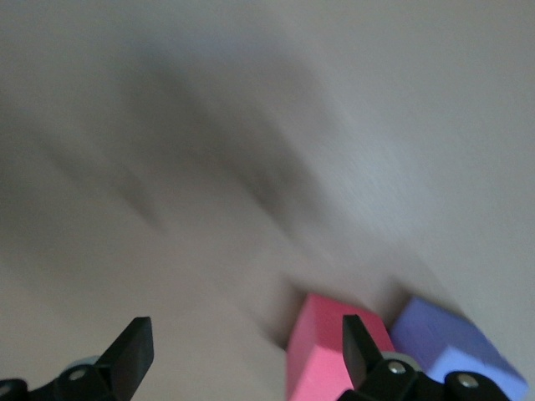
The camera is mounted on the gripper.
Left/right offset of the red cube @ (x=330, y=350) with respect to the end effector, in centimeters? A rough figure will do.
Laterally, the red cube @ (x=330, y=350) lies away from the gripper tips by 5 cm to the right.
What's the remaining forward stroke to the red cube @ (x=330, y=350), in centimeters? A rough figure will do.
In the gripper's forward direction, the gap from the tips to the red cube @ (x=330, y=350) measures 3 cm.
